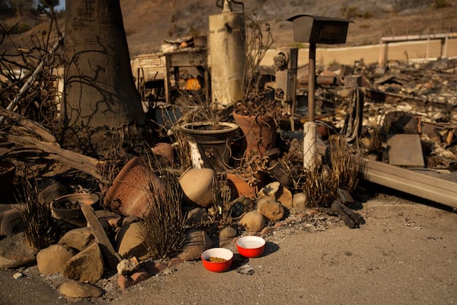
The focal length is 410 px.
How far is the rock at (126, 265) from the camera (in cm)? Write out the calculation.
Edges: (117, 271), (139, 261)
Actual size ≈ 20.0 cm
Size in pixels = √((139 − 117)² + (271 − 261)²) = 24 px
Distance from the camera = focal length × actual size ÷ size in pixels = 410 × 20.0 ÷ 24 = 341.7 cm
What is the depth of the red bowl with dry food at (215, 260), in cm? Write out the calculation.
Edges: (200, 258), (233, 258)
Actual size ≈ 27.9 cm
Size in pixels = 233 − 200 = 33 px
Distance from the camera = focal length × actual size ÷ size in pixels = 410 × 27.9 ÷ 33 = 346.6 cm
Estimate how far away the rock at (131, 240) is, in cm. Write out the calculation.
Edges: (138, 221), (138, 258)
Actual size ≈ 33.0 cm
Size in pixels = 258 − 221 = 37 px
Distance from the camera = focal length × actual size ÷ size in pixels = 410 × 33.0 ÷ 37 = 365.7 cm
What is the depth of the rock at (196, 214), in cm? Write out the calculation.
Edges: (186, 217), (209, 217)
Actual size ≈ 24.2 cm
Size in pixels = 209 − 186 = 23 px
Distance from the camera = focal length × actual size ÷ size in pixels = 410 × 24.2 ÷ 23 = 431.4 cm
